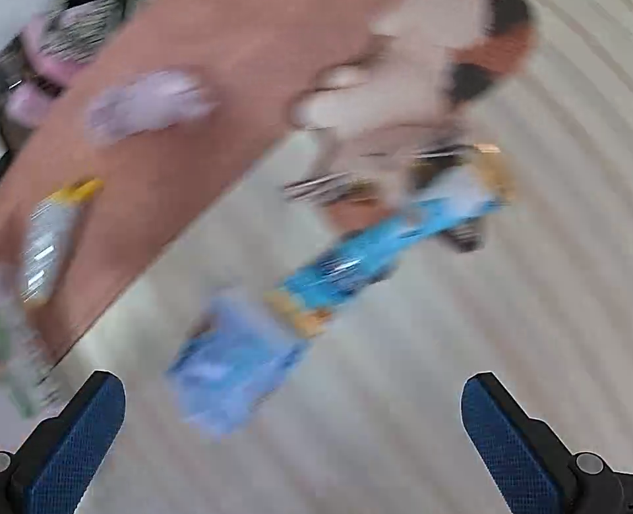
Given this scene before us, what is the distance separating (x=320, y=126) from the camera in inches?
11.18

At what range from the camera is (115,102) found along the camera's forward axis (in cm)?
28.9

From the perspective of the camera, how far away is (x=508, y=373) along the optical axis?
0.242 m

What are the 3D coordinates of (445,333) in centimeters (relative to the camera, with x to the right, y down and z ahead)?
(8.5, 5.0, 25.5)

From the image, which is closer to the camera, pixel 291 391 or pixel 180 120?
pixel 291 391

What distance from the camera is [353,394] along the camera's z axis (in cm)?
26.8

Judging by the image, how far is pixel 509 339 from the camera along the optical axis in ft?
0.798

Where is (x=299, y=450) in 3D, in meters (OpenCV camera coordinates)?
(-0.011, 0.142, 0.275)

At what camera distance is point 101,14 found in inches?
29.20

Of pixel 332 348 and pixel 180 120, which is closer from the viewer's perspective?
pixel 332 348

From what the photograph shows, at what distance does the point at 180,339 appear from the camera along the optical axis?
0.305 meters

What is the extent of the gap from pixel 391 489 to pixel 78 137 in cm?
42.5

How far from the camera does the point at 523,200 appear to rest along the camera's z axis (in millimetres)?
244

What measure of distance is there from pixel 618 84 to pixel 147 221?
39.8cm

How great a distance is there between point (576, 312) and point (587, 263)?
0.033m

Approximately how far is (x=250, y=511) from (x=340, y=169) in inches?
10.90

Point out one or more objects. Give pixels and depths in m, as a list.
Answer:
- blue packet (374,254): 0.264 m
- cream ribbed bedspread (526,372): 0.238 m
- pink blanket (269,29): 0.299 m
